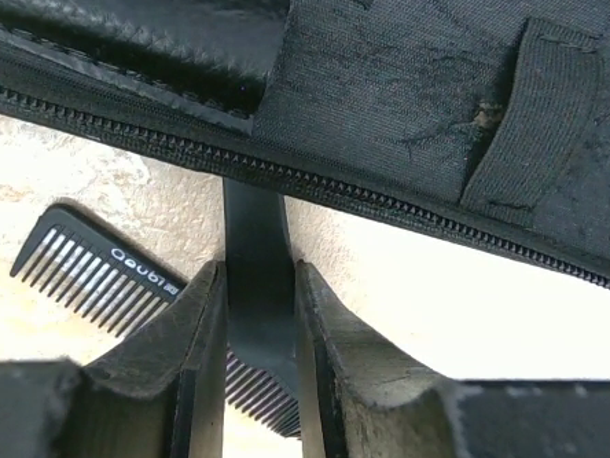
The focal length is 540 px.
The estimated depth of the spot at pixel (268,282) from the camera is 0.142 meters.
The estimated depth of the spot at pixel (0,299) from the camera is 0.150 meters.
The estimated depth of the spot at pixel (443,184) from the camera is 0.122 meters.
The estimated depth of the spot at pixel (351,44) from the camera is 0.112 meters.
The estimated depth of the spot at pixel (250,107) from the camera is 0.105 meters.
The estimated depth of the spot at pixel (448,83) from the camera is 0.117 meters.
